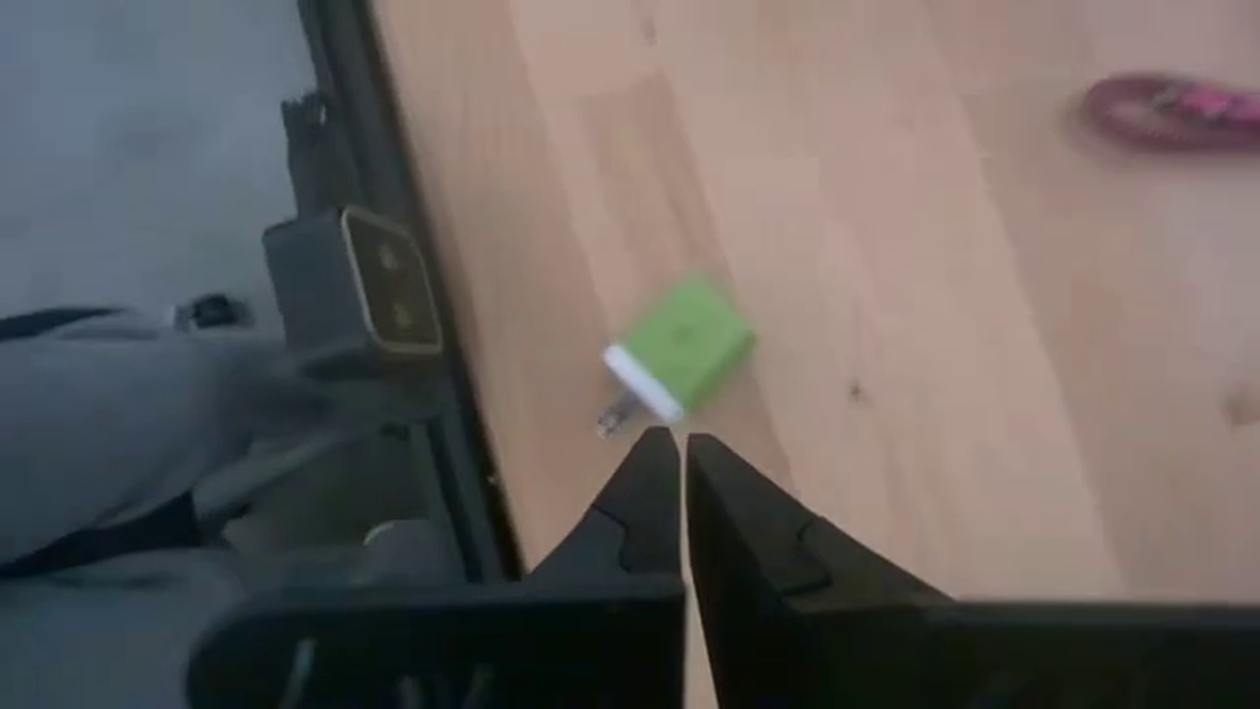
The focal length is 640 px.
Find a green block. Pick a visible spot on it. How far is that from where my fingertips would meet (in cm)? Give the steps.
Where the fingertips would meet: pixel (689, 461), depth ≈ 10.9 cm
Green block: pixel (684, 345), depth ≈ 18.5 cm
Forward = object depth − fingertip depth = 18.5 − 10.9 = 7.6 cm
Right of the fingertips ≈ 0.6 cm
Down from the fingertips ≈ -2.1 cm
Total distance = √(forward² + right² + down²) = √(7.6² + 0.6² + (-2.1)²) = 7.9 cm
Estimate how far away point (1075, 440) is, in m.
0.21
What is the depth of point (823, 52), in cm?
21.8
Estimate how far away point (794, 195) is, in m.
0.22
